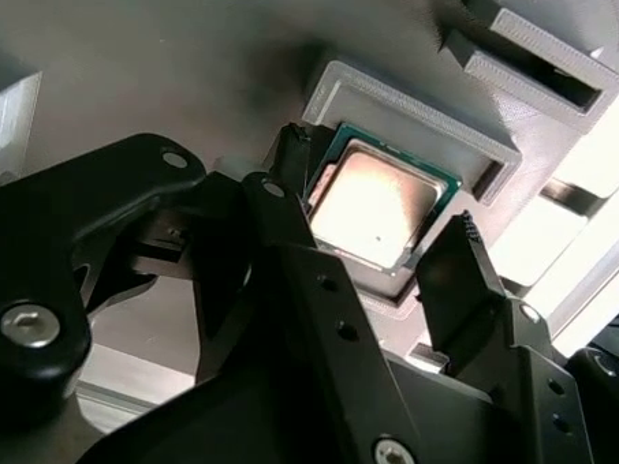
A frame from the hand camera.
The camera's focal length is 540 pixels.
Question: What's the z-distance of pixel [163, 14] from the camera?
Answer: Roughly 13.7 centimeters from the viewpoint.

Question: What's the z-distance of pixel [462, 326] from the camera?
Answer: Roughly 12.6 centimeters from the viewpoint.

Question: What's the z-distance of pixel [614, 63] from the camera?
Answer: Roughly 13.7 centimeters from the viewpoint.

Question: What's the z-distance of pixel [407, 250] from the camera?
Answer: Roughly 15.5 centimeters from the viewpoint.

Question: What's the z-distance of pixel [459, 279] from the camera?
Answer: Roughly 13.3 centimeters from the viewpoint.

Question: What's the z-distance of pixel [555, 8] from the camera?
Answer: Roughly 13.1 centimeters from the viewpoint.

